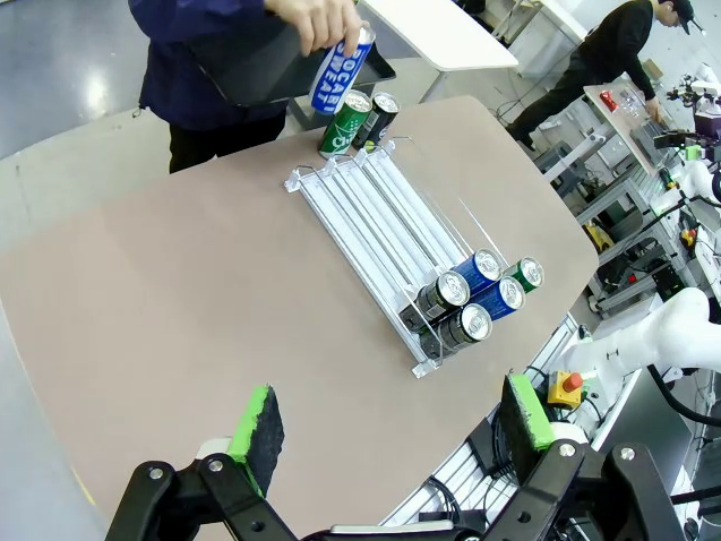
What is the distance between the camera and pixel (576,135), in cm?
322.5
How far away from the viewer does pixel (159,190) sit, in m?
0.564
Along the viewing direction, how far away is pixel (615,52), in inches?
61.8
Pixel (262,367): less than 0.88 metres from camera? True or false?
True
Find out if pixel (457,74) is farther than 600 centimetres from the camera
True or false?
False
